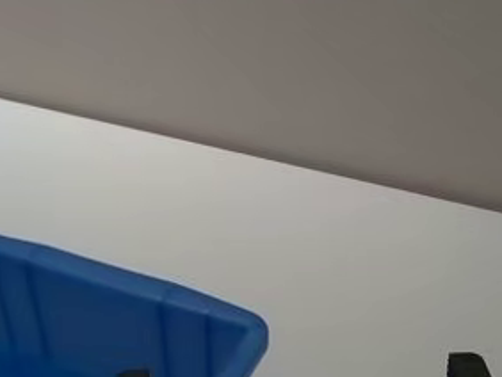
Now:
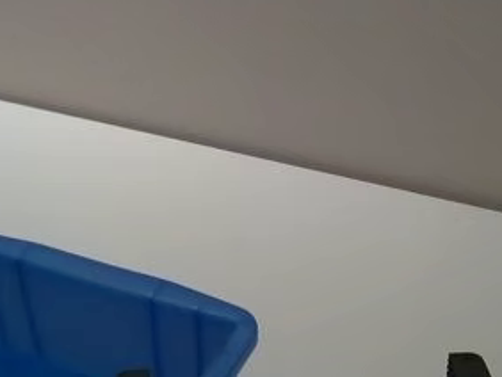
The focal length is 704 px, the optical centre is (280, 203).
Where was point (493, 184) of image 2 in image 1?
[501, 186]
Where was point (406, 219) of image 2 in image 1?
[413, 221]
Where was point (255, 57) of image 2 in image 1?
[262, 58]
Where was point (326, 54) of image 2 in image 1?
[333, 55]
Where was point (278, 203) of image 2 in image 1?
[285, 205]
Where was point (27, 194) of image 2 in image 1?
[33, 195]
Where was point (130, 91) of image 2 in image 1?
[136, 92]
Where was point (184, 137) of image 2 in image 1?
[190, 138]
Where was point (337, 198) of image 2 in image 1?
[344, 200]
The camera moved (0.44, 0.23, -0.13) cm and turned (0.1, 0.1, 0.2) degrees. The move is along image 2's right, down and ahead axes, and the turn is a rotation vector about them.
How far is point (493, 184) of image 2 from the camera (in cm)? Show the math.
Same point in image 1: (501, 186)
Lens distortion: small
Corrected for the turn = (501, 186) rotated by (-0.1, -0.1, -0.2) degrees = (500, 186)
Disparity in x = 500 − 493 = 7 px, too small to triangulate
Estimated depth ≈ 51.2 cm
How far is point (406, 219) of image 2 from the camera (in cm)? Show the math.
Same point in image 1: (413, 221)
Lens distortion: small
Corrected for the turn = (413, 221) rotated by (-0.1, -0.1, -0.2) degrees = (412, 222)
Disparity in x = 412 − 406 = 6 px, too small to triangulate
Estimated depth ≈ 50.0 cm
